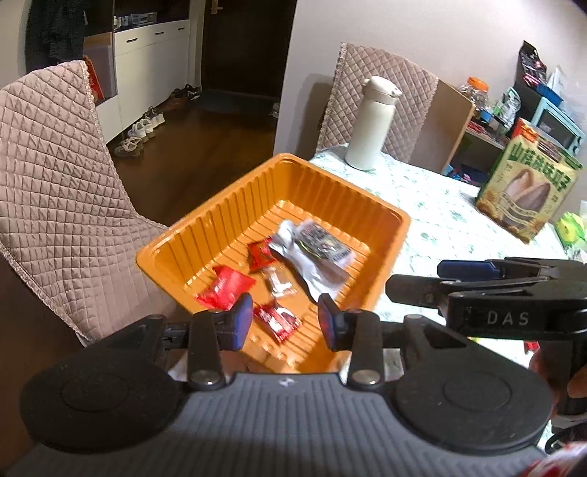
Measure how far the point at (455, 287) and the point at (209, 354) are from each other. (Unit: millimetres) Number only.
119
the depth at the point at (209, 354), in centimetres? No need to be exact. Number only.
7
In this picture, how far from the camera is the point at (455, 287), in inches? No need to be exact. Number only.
5
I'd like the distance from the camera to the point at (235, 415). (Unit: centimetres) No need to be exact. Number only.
5
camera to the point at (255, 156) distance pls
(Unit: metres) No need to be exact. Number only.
1.86
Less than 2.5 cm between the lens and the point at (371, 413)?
No.
